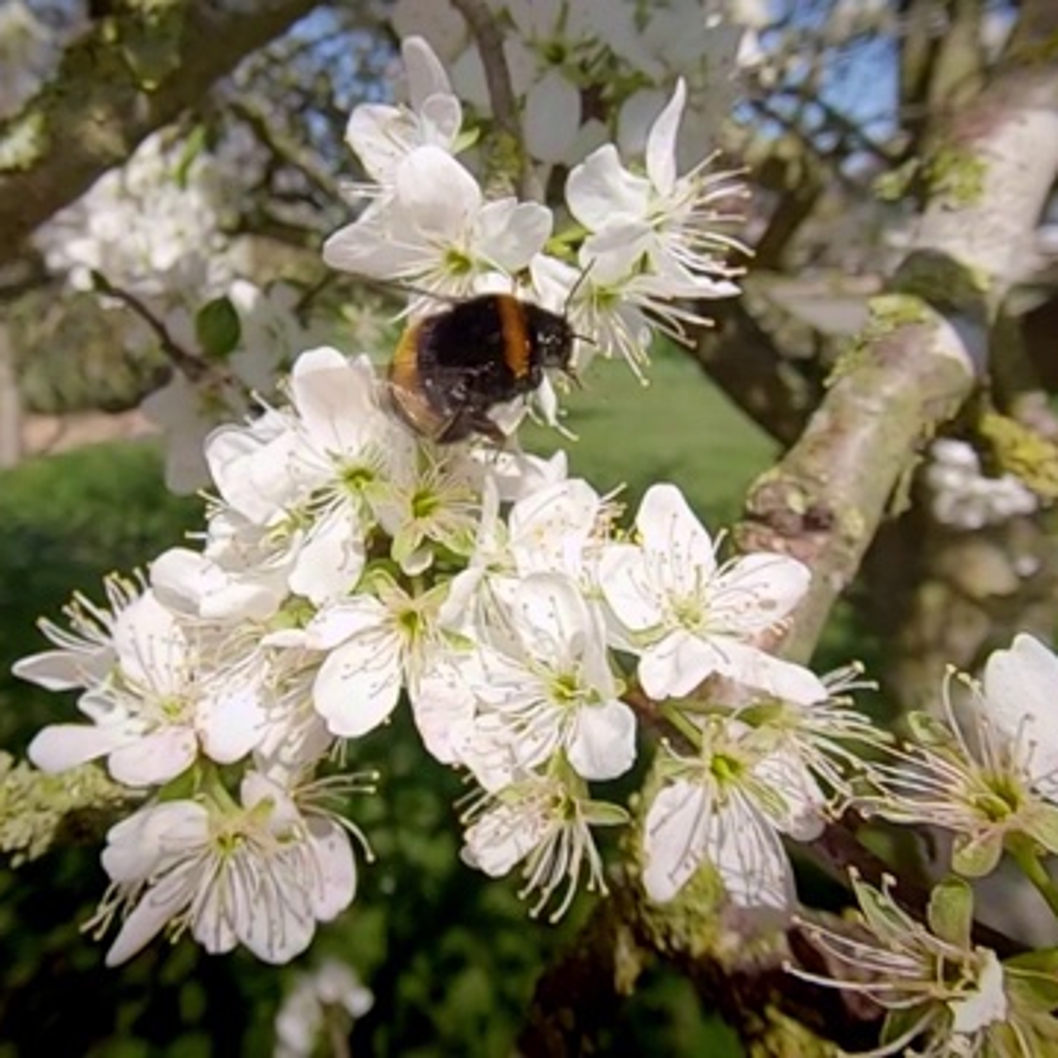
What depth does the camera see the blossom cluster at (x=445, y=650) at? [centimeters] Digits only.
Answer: 11.2
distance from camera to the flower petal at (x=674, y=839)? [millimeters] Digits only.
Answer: 118
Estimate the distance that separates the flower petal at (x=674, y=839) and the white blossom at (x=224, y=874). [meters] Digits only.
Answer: 0.045
